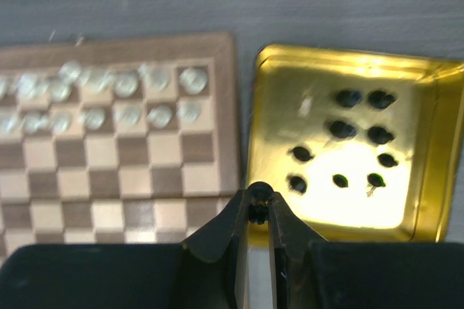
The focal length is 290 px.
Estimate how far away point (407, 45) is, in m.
0.266
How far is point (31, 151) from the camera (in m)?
0.269
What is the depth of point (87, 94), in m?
0.261
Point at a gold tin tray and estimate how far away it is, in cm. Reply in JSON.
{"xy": [395, 212], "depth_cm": 28.1}
